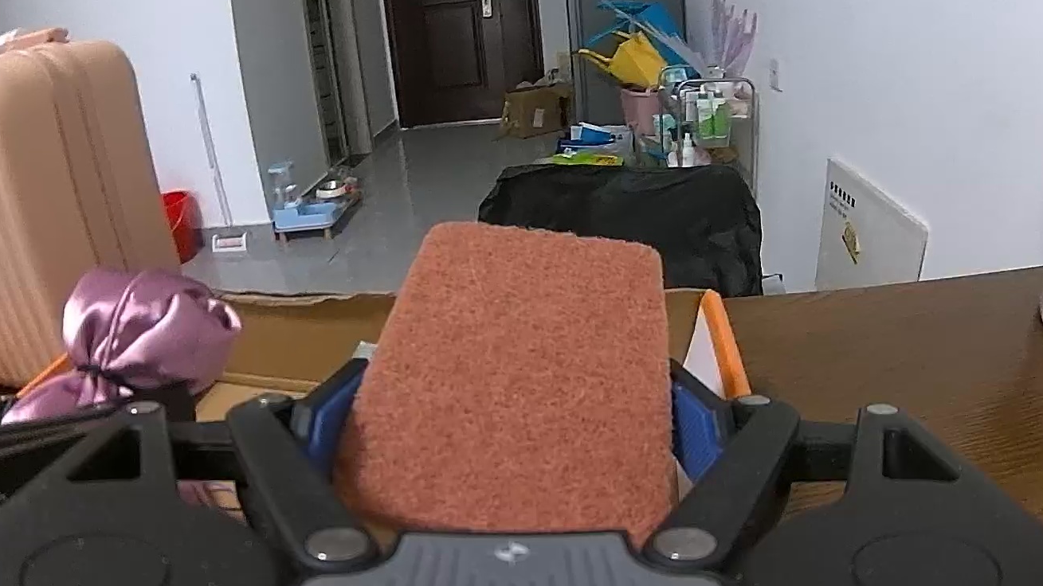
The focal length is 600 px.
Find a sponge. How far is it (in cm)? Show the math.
Pixel: (520, 373)
Edge pixels: (365, 371), (671, 389)
Span in the image = √((671 - 365)² + (389 - 371)²) = 307 px
Actual span ≈ 6.3 cm
Distance from the camera = focal length · actual span / span in the image = 600 · 6.3 / 307 = 12.3 cm
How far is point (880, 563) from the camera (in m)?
0.046
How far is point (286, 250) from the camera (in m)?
2.582
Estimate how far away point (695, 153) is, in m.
1.730
